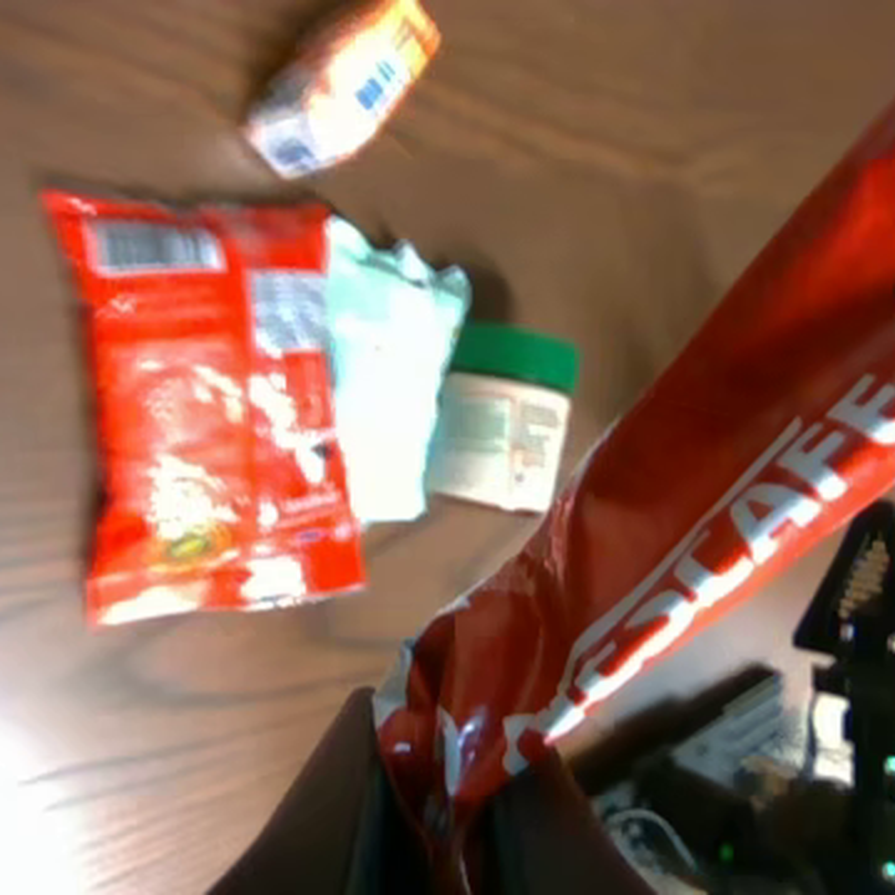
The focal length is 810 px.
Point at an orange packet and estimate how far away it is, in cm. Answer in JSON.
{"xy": [329, 100], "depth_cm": 29.6}
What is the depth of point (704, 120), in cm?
54.0
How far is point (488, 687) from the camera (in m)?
0.071
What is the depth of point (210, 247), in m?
0.295
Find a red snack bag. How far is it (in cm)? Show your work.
Location: (224, 535)
Edges: (186, 213), (226, 606)
Apparent size = sqrt((226 - 186)^2 + (606 - 213)^2) = 395 px
Real size: about 15.6 cm
Depth = focal length * real size / apparent size = 810 * 15.6 / 395 = 32.0 cm
